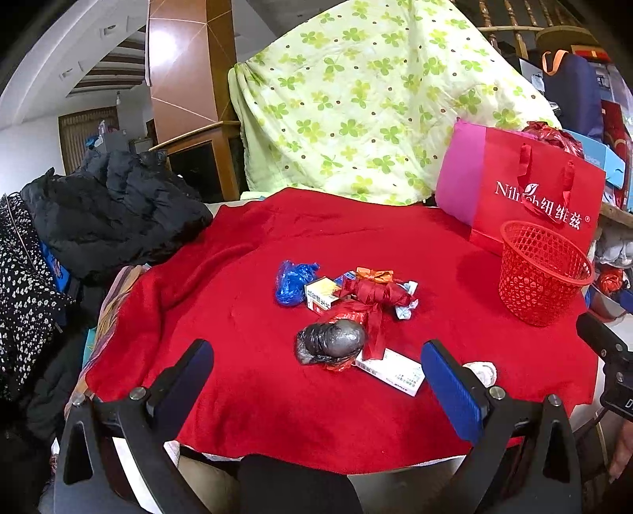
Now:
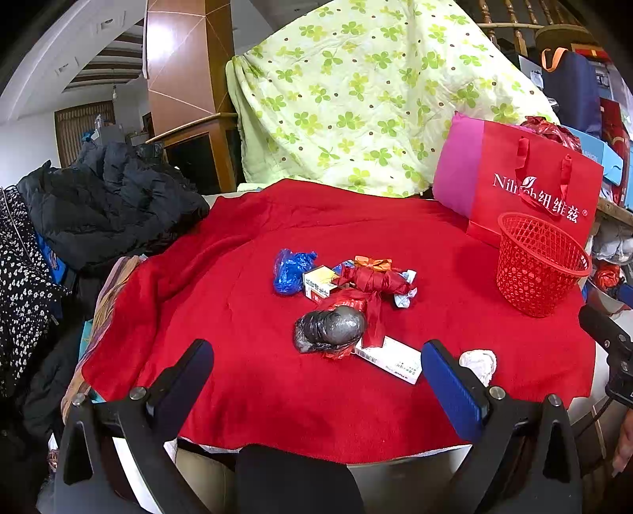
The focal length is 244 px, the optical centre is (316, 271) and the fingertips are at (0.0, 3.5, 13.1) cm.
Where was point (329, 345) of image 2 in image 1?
[329, 357]
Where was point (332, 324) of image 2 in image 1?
[332, 337]
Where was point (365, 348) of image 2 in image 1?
[365, 360]
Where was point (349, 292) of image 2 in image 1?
[351, 304]
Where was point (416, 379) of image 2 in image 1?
[416, 391]
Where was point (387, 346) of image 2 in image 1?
[388, 358]
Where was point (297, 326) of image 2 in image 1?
[298, 338]
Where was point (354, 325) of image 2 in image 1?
[354, 338]
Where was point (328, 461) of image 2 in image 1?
[330, 471]
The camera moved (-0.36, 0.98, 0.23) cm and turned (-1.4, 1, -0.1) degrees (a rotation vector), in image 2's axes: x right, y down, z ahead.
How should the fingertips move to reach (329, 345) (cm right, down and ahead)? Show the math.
Match in image 1: (329, 357)
Lens distortion: small
Without the rotation = (329, 357) rotated by (1.4, -1, 0.1) degrees = (324, 350)
Disparity in x = 324 - 329 = -5 px, too small to triangulate
Depth ≈ 31.6 cm
Right of the camera ≈ 1.7 cm
Down from the camera ≈ 9.9 cm
Offset = (right, down, depth) - fingertips = (1.7, 9.9, 31.6) - (0.0, 3.5, 13.1) = (1.7, 6.4, 18.5) cm
Between the fingers? no
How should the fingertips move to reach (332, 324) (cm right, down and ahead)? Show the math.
Match in image 1: (332, 337)
Lens distortion: small
Without the rotation = (332, 337) rotated by (1.4, -1, 0.1) degrees = (328, 331)
Disparity in y = 331 - 324 = 7 px, too small to triangulate
Depth ≈ 30.3 cm
Right of the camera = (x - centre x) * depth / focal length = (332 - 316) * 30.3 / 244 = 2.0 cm
Down from the camera = (y - centre y) * depth / focal length = (324 - 271) * 30.3 / 244 = 6.6 cm
Offset = (right, down, depth) - fingertips = (2.0, 6.6, 30.3) - (0.0, 3.5, 13.1) = (2.0, 3.1, 17.2) cm
Between the fingers? no
